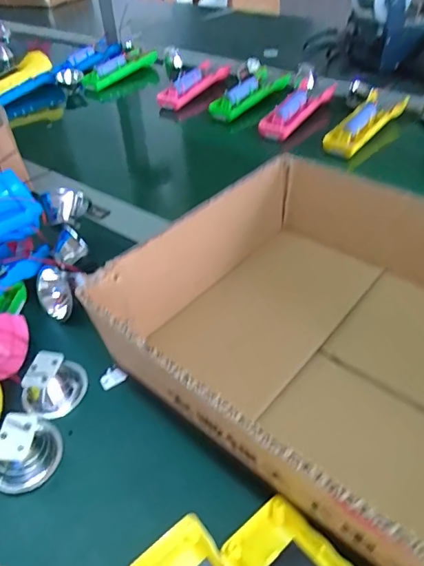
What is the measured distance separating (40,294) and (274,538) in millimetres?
242

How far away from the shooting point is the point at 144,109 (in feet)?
2.875

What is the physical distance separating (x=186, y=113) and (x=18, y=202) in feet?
1.334

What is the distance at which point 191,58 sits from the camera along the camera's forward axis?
75.2 cm

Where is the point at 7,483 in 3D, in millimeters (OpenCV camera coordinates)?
(-120, 117, 261)

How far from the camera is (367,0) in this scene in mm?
652

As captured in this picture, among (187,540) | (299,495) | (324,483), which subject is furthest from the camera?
(187,540)

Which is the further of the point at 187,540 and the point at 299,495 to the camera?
the point at 187,540

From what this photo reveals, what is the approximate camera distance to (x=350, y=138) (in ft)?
1.742

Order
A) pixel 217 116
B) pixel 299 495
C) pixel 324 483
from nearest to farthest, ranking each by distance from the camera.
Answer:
pixel 324 483
pixel 299 495
pixel 217 116

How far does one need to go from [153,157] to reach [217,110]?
18.90 inches

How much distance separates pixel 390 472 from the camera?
0.885 ft

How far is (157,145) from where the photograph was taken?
102.5cm

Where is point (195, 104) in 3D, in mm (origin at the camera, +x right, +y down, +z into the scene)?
(-26, -273, 681)

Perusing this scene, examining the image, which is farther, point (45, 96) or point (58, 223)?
point (45, 96)

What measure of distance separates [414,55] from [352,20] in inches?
4.38

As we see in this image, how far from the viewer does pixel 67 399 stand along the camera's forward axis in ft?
1.010

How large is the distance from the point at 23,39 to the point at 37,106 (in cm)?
35.9

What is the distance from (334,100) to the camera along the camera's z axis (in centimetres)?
62.3

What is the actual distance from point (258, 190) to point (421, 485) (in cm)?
22.9

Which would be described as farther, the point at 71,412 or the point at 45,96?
the point at 45,96

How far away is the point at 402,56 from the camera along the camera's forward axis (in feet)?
2.229

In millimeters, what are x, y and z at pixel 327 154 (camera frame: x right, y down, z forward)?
(139, -155, 536)
